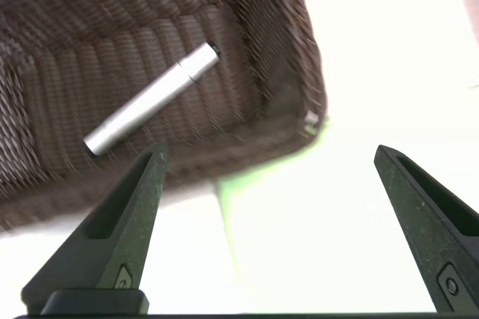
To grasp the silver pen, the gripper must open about 2.5 cm.
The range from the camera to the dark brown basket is 28.9 cm.
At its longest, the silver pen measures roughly 15.9 cm.
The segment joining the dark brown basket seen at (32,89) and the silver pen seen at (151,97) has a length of 12.9 cm.
